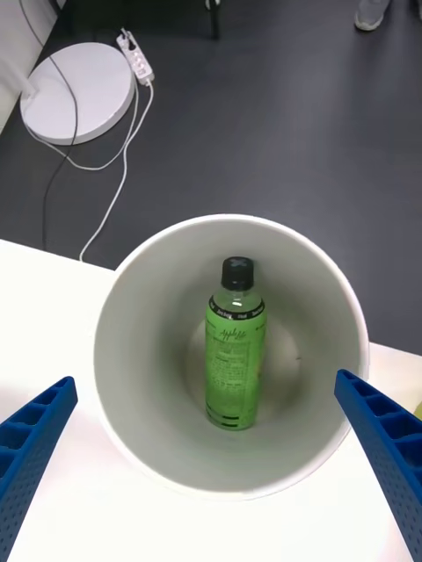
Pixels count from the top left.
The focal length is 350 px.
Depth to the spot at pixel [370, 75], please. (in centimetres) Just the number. 144
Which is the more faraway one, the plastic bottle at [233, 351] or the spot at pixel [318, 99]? spot at pixel [318, 99]
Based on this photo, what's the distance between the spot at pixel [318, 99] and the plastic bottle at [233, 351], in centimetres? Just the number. 145
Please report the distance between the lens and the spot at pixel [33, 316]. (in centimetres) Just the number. 54
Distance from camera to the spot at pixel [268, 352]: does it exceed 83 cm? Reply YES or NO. NO.
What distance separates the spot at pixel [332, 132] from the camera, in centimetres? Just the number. 137
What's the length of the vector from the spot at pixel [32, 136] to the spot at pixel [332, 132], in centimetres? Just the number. 135
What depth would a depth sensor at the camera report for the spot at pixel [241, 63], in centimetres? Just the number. 156
